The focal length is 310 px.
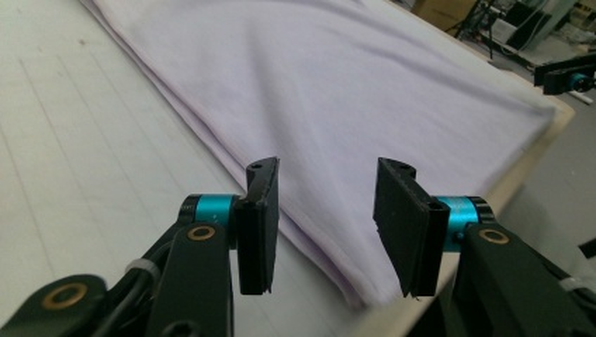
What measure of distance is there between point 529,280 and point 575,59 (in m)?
0.39

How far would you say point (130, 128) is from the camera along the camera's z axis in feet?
0.59

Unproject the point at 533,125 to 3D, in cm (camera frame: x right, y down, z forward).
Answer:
(26.6, -4.9, 34.2)

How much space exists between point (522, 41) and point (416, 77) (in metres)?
3.26

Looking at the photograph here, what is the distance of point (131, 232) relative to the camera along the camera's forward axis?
137mm

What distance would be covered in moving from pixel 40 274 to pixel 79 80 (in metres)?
0.13

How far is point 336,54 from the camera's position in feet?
1.08

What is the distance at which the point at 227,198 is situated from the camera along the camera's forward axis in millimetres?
82

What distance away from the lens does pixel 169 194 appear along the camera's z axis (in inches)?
6.14

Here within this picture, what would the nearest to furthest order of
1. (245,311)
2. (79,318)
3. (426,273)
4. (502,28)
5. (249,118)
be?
(79,318) < (426,273) < (245,311) < (249,118) < (502,28)

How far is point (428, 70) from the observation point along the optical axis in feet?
1.21

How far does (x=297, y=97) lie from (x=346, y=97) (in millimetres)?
49

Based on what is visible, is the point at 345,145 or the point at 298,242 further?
the point at 345,145

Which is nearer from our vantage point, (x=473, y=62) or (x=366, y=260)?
(x=366, y=260)

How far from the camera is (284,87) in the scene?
0.26 metres

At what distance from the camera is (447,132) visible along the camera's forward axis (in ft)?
0.91

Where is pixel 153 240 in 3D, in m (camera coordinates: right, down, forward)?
(-0.065, 0.033, 0.138)
